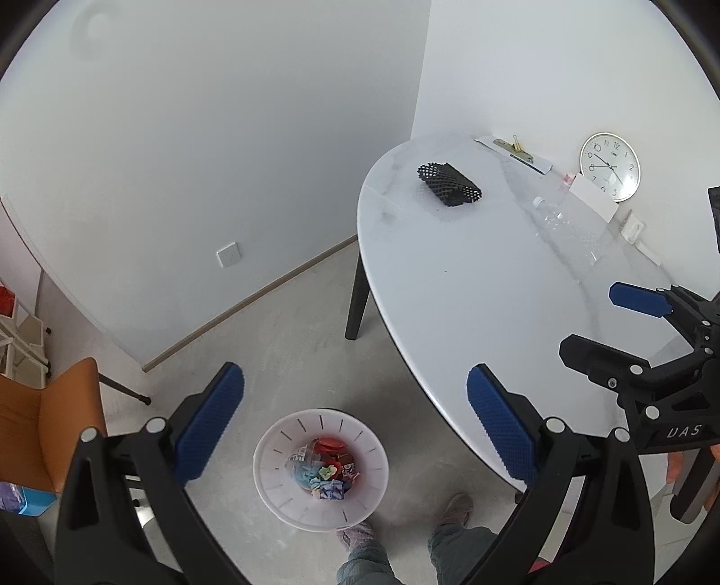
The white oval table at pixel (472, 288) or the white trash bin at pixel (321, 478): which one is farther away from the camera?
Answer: The more distant is the white trash bin.
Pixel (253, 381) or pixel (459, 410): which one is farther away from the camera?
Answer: The more distant is pixel (253, 381).
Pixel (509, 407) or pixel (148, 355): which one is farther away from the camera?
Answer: The more distant is pixel (148, 355).
